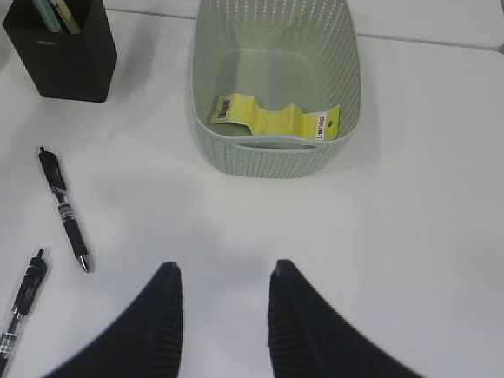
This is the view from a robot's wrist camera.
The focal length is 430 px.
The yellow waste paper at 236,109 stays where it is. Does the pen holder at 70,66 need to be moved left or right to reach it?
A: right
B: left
A
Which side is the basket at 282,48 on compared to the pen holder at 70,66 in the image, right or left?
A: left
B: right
B
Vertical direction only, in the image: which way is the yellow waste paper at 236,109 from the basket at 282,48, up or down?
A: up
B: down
B
